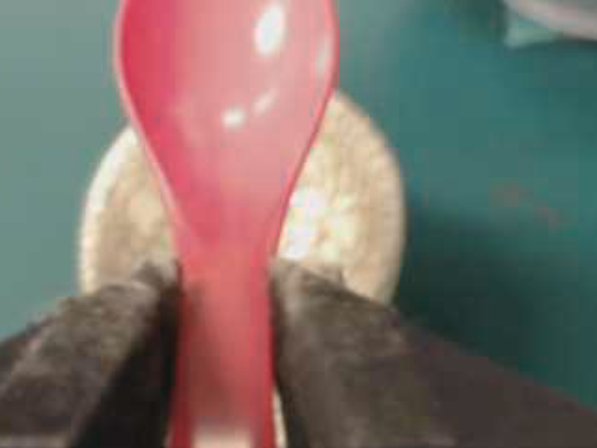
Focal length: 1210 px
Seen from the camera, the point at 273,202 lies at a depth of 17.0cm.
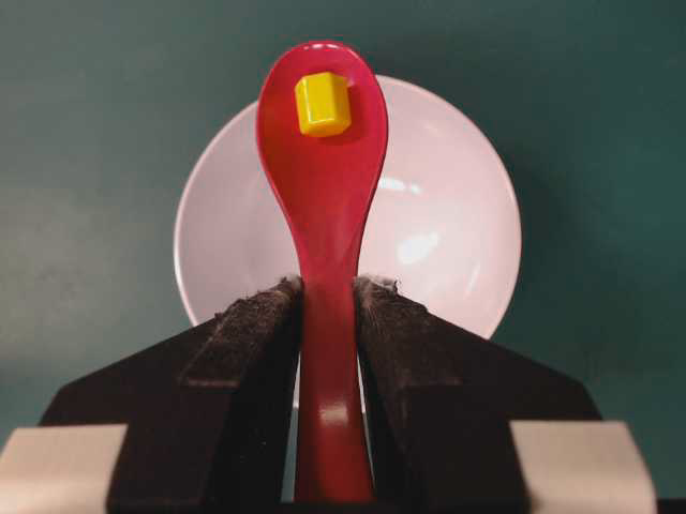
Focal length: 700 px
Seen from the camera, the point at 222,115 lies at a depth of 40.0cm.
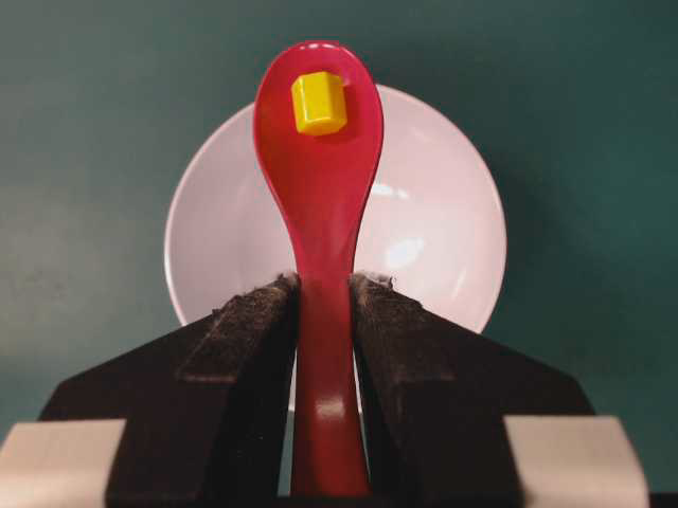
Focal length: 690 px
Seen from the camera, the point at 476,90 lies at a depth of 38.9cm.
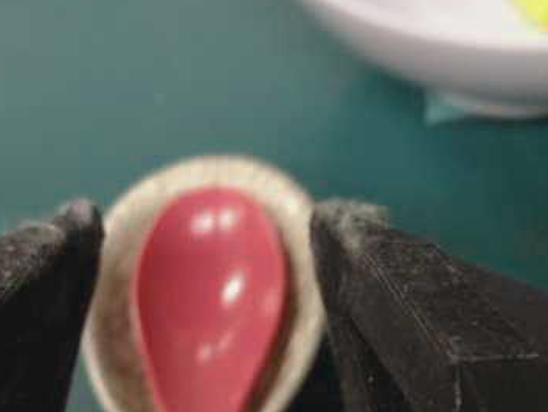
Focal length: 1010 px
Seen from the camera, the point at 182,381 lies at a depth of 23.7cm.
